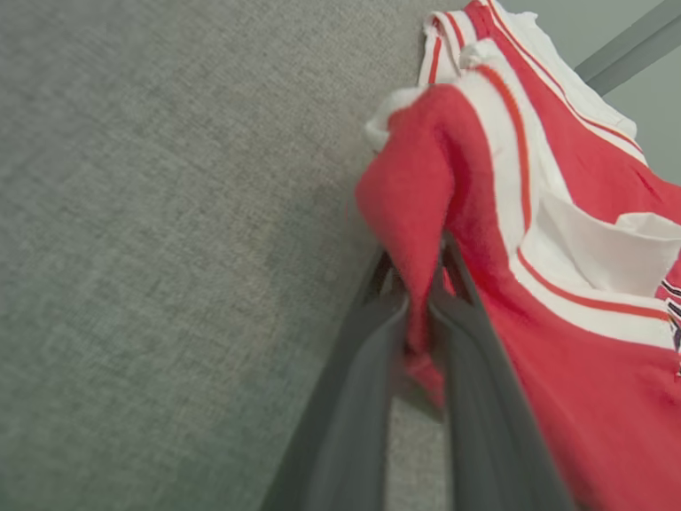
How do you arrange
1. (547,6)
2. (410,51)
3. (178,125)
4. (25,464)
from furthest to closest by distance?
(547,6), (410,51), (178,125), (25,464)

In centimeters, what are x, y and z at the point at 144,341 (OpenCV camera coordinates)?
(-3.7, 1.6, 8.9)

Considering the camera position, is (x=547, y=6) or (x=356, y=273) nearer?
(x=356, y=273)

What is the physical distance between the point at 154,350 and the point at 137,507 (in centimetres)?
2.6

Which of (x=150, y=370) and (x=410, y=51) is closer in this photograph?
(x=150, y=370)

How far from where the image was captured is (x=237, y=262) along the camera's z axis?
103 millimetres

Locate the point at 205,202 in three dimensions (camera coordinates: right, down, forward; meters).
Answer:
(-0.030, -0.012, 0.104)

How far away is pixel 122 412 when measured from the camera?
8.4 cm

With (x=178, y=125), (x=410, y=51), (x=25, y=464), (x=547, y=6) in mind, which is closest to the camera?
(x=25, y=464)

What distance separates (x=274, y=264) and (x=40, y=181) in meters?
0.048

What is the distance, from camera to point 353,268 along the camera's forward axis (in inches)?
4.63

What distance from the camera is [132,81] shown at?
0.343 feet

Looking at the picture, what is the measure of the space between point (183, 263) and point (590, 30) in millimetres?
629

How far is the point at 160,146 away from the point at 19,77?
0.029 metres

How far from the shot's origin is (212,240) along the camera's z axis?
4.00 inches

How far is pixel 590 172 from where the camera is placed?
0.188 metres

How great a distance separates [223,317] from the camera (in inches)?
3.84

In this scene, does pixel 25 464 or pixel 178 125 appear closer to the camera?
pixel 25 464

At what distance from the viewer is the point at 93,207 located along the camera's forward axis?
9.2cm

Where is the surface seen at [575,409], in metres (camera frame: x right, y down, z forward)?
(0.070, 0.047, 0.124)

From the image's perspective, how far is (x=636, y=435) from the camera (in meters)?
0.132

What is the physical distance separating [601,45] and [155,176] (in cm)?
63.3

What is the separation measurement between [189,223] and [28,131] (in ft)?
0.113
